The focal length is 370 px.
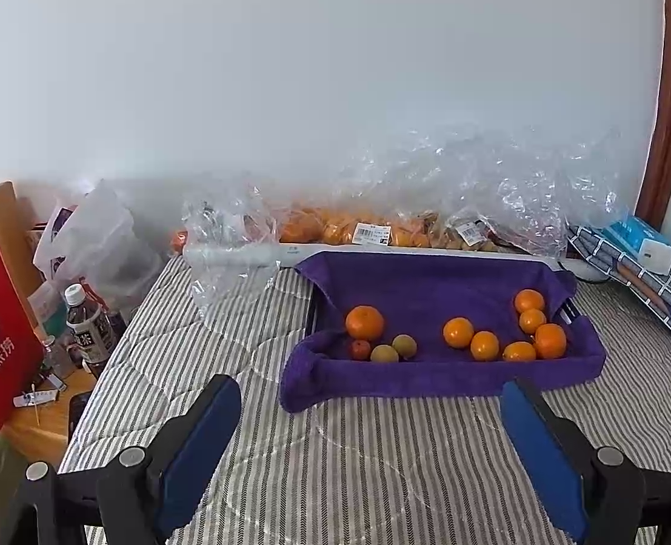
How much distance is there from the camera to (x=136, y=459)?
7.1cm

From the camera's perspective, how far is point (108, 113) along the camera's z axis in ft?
1.865

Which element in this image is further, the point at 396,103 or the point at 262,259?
the point at 396,103

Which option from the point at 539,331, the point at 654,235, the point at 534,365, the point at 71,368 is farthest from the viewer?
the point at 71,368

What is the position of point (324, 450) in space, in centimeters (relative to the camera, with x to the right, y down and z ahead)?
(-1.2, 15.2, 29.3)

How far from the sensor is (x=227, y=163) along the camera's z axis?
622 millimetres

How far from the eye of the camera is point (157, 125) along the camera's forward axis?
1.921ft

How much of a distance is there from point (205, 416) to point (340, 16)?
606 millimetres

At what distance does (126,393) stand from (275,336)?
183 millimetres

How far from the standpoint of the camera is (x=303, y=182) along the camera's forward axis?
63.4 centimetres

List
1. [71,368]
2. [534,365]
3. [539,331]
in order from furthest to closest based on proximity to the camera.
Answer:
[71,368]
[539,331]
[534,365]

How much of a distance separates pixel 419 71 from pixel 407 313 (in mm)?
396

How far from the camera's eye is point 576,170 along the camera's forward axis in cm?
44.6

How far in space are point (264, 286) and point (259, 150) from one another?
10.06 inches

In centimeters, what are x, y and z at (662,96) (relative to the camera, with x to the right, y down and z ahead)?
(68.5, -38.8, 49.4)

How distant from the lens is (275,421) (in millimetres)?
319

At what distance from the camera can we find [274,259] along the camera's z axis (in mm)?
522

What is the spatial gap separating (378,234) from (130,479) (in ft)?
1.724

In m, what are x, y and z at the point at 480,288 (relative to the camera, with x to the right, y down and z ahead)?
(0.195, 0.022, 0.475)

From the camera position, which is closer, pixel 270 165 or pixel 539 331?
pixel 539 331

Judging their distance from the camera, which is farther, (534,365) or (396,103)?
(396,103)

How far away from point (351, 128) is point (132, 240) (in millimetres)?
422

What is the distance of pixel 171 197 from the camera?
65.3cm
